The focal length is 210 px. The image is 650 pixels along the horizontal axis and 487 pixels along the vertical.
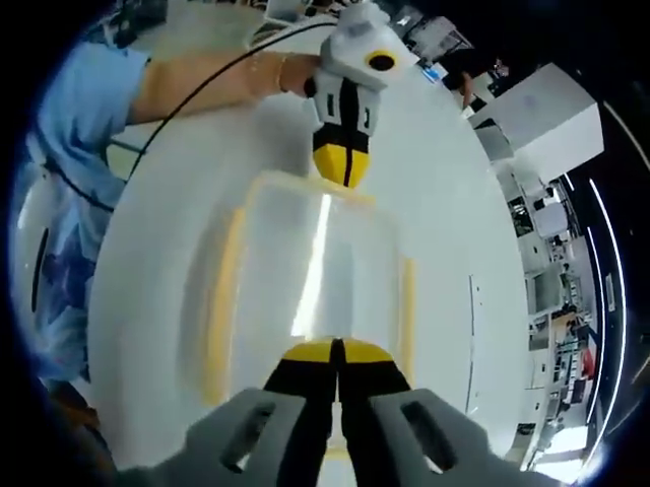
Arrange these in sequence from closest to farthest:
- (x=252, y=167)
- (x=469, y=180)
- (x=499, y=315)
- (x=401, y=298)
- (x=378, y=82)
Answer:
(x=378, y=82)
(x=252, y=167)
(x=401, y=298)
(x=499, y=315)
(x=469, y=180)

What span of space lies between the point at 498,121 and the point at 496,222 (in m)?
2.76

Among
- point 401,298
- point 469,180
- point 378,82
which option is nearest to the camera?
point 378,82

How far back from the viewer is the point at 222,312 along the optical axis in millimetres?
164

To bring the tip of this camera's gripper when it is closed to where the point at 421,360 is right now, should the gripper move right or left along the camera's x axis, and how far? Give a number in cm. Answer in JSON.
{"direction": "right", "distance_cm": 10.8}

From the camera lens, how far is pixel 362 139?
19.0 cm

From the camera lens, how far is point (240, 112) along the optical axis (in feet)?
0.77

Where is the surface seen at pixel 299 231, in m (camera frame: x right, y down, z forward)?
(-0.040, -0.016, 0.227)

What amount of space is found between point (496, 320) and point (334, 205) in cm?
49.2

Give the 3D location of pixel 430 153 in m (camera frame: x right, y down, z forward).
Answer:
(0.235, -0.236, 0.467)

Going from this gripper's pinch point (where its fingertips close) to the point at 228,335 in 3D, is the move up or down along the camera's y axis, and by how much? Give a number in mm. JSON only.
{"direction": "down", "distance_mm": 23}

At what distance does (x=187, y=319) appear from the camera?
14.6cm

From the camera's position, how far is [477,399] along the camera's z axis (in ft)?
0.98

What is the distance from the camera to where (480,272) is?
41.6 cm

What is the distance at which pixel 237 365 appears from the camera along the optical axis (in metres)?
0.15

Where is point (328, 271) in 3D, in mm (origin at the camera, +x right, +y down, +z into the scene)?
(-9, 26, 229)

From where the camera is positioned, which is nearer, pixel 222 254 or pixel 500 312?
pixel 222 254

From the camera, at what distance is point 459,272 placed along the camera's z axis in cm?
36.2

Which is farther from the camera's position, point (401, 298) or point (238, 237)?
point (401, 298)

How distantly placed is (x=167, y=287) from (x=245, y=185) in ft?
0.44

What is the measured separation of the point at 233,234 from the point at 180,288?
2.90 inches

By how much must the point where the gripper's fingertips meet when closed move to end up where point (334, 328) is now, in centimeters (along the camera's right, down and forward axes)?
(-1.4, 2.9, 8.4)

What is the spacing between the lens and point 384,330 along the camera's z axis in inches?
9.47

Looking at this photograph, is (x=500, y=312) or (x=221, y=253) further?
(x=500, y=312)

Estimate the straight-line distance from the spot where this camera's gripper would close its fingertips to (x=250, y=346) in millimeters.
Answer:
103

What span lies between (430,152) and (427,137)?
73 millimetres

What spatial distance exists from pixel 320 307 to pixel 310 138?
23.0 centimetres
